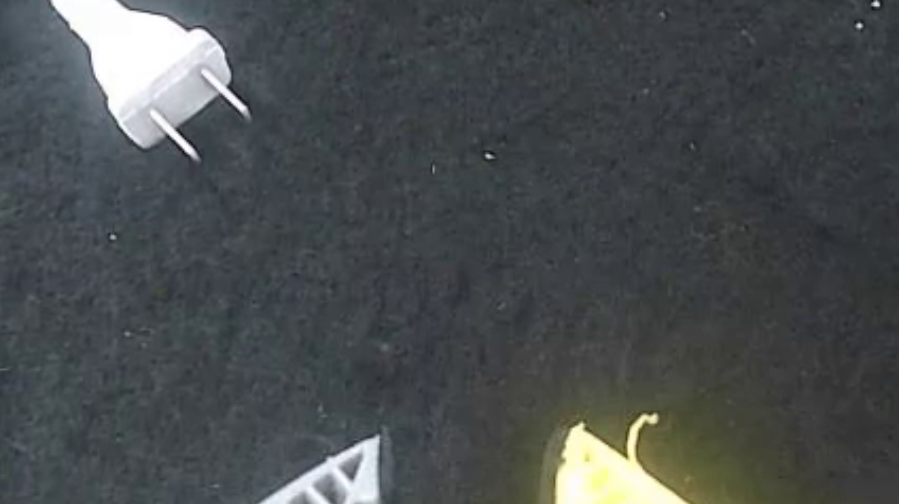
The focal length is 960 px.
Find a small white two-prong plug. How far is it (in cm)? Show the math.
Location: (160, 73)
Edges: (102, 83), (201, 30)
Size in the image = sqrt((201 - 102)^2 + (83 - 30)^2) = 112 px
True size ≈ 2.2 cm
Depth = focal length * true size / size in the image = 960 * 2.2 / 112 = 18.9 cm
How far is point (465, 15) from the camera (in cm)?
21.3
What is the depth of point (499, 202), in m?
0.195
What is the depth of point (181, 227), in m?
0.192
